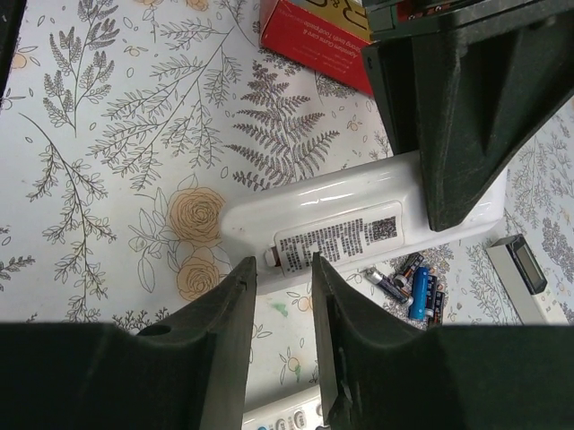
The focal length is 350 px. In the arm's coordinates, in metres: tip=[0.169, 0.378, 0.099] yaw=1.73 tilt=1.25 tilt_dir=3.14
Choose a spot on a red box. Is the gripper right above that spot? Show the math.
Red box: pixel (313, 37)
Where the gripper would land: (284, 264)
Offset right in the image ≈ 0.045 m
Offset up in the image ≈ 0.191 m
Image right, in the arm's axes = (cos(yaw), sin(yaw)) = (cos(1.73), sin(1.73)) = (-0.159, 0.987)
Image up, in the arm's axes = (-sin(yaw), cos(yaw)) = (-0.987, -0.159)
Move = offset right × image right + offset up × image up = 0.045 × (-0.159, 0.987) + 0.191 × (-0.987, -0.159) = (-0.196, 0.014) m
Target = tip + move = (0.169, 0.378) + (-0.196, 0.014) = (-0.027, 0.392) m
Distance to move = √((-0.196)² + 0.014²) = 0.196 m
Lined up (within 0.02 m)? 0.196 ≥ 0.02, so no
